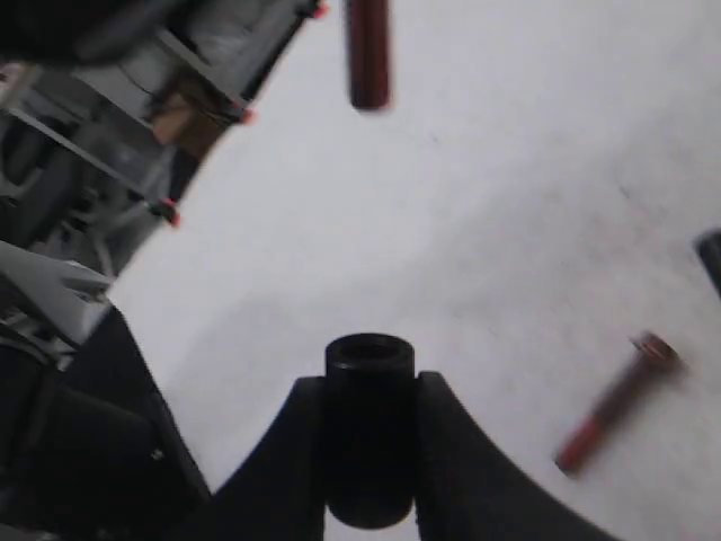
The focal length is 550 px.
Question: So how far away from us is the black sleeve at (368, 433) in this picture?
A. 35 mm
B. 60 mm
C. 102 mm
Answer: C.

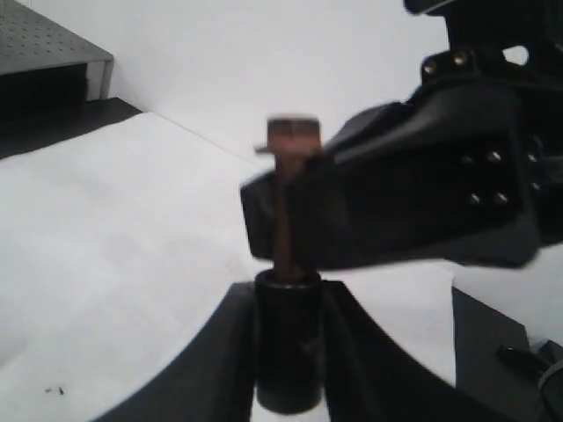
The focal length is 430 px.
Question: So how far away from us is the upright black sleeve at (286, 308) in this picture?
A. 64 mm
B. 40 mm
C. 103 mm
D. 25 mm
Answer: C.

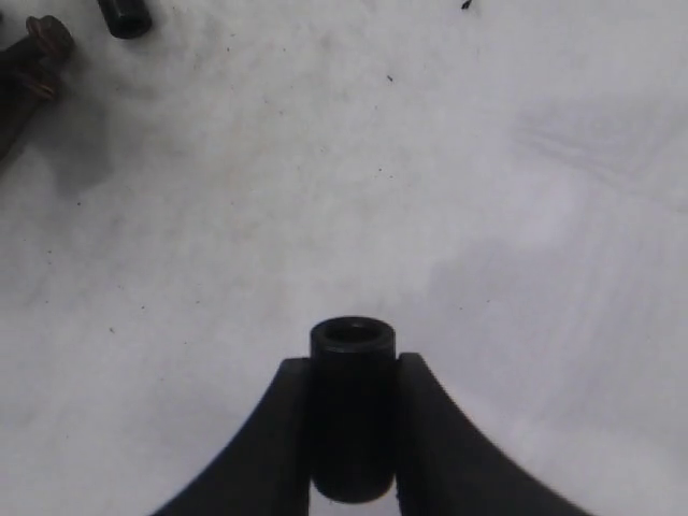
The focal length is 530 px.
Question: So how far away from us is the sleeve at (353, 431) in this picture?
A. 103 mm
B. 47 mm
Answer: A.

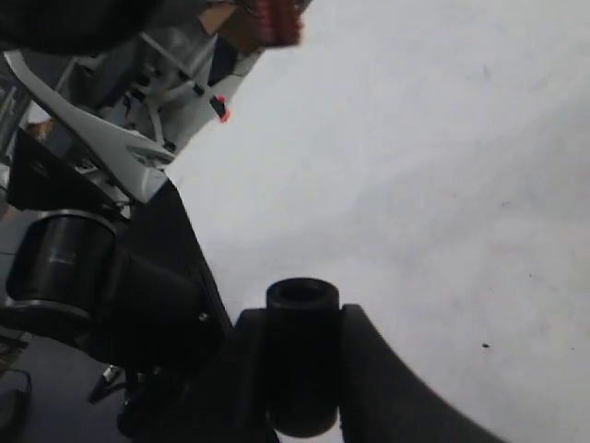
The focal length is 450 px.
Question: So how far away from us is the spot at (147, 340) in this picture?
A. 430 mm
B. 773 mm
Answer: A.

